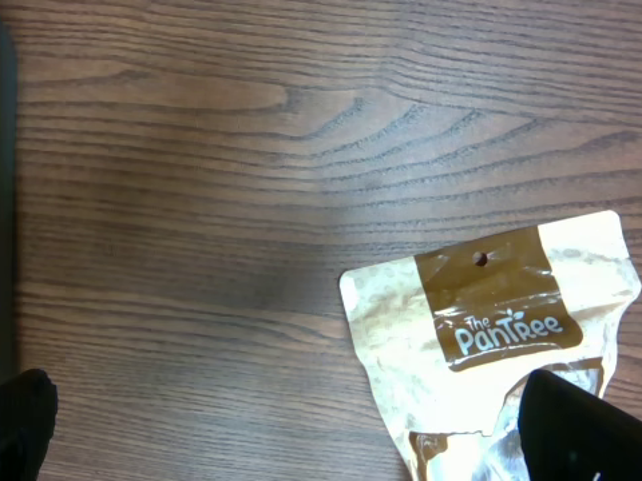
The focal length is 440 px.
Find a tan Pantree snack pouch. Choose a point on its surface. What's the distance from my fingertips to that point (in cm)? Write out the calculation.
Where the fingertips would meet: pixel (277, 395), depth ≈ 9.5 cm
Tan Pantree snack pouch: pixel (486, 309), depth ≈ 25.0 cm
Ahead = object depth − fingertip depth = 25.0 − 9.5 = 15.5 cm
Right of the fingertips ≈ 11.9 cm
Down from the fingertips ≈ 0.5 cm
Total distance = √(ahead² + right² + down²) = √(15.5² + 11.9² + 0.5²) = 19.5 cm
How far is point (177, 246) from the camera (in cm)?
24.5
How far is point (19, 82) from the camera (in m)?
0.230
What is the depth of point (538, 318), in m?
0.250
